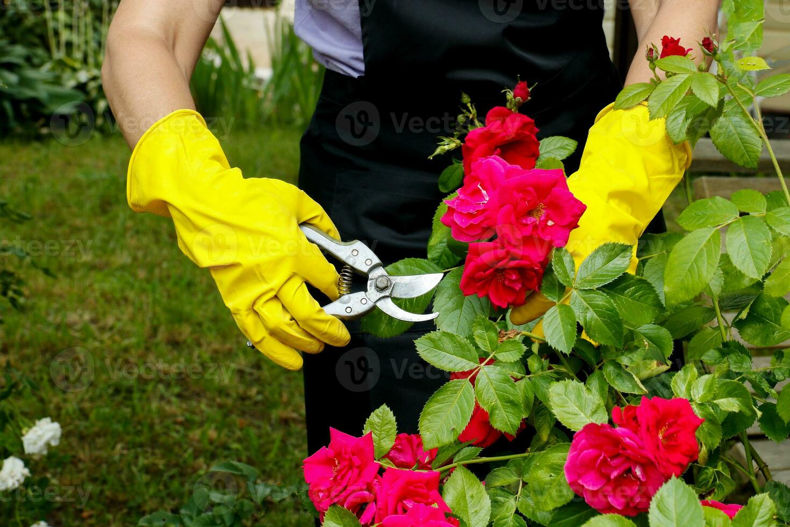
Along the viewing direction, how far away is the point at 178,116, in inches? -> 43.3 inches
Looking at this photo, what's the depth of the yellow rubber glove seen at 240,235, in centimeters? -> 105.3 centimeters
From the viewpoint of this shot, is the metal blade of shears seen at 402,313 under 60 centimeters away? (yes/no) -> No
